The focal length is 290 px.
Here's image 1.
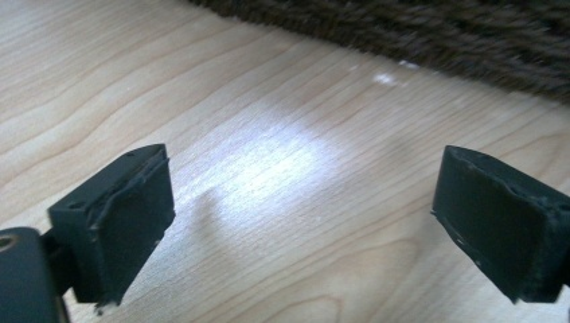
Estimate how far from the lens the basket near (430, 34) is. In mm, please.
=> 125 mm.
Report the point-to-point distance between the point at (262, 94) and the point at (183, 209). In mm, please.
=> 61 mm.
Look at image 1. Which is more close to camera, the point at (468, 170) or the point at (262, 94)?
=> The point at (468, 170).
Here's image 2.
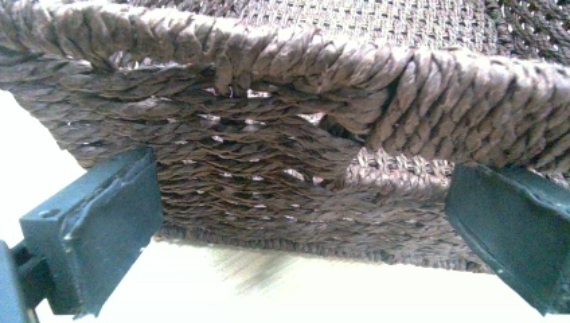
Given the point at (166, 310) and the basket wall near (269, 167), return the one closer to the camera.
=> The basket wall near (269, 167).
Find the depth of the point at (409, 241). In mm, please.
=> 132 mm.
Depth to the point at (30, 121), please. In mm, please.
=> 196 mm.
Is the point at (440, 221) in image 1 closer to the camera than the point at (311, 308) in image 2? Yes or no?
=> Yes.
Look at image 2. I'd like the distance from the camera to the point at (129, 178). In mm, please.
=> 71 mm.
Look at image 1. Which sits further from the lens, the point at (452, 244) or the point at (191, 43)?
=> The point at (191, 43).
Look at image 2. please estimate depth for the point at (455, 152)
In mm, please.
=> 62 mm.
